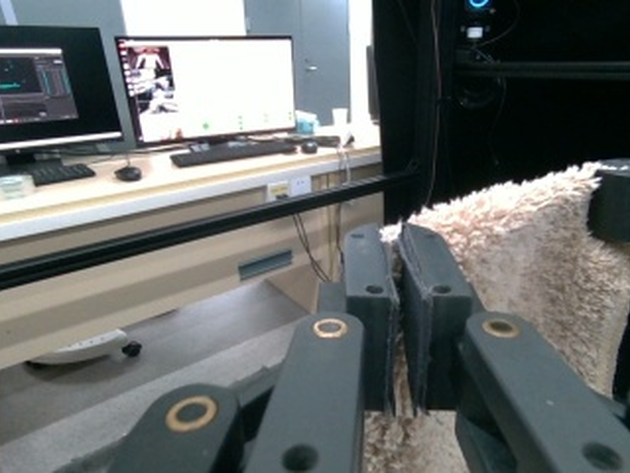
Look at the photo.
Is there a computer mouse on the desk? Yes, there is a computer mouse on the desk.
Find the depth of the long desk @ 126,211. Answer in meters. 1.19 m
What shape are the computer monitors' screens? Rectangular
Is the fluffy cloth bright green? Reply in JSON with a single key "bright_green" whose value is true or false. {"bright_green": false}
